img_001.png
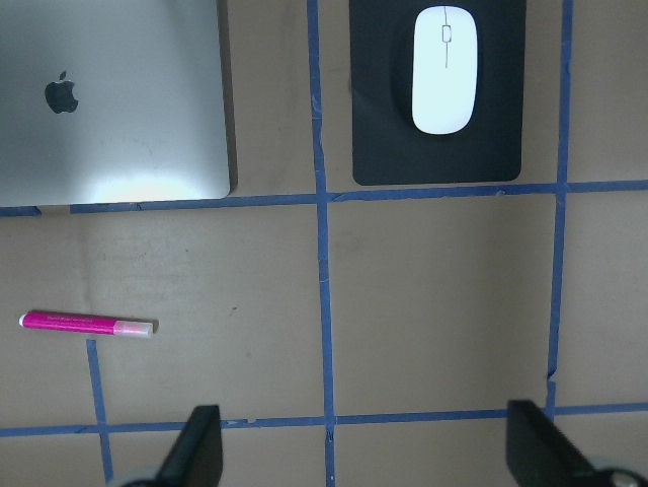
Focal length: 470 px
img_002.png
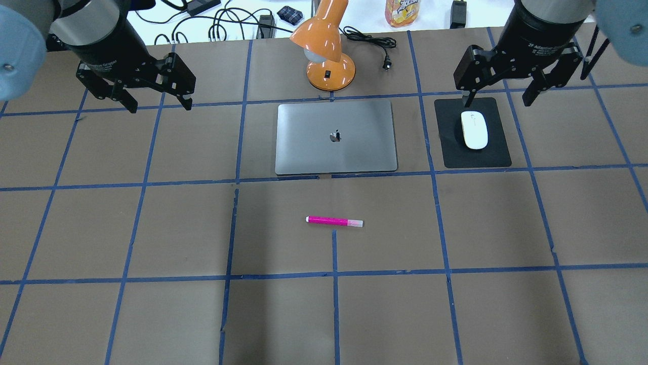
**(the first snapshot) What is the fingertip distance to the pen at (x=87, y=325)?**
~411 millimeters

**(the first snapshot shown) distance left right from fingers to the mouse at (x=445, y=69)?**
Right by 95 millimeters

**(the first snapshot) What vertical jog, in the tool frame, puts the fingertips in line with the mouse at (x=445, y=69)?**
Up by 184 millimeters

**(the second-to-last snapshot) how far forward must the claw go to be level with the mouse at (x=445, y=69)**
~289 millimeters

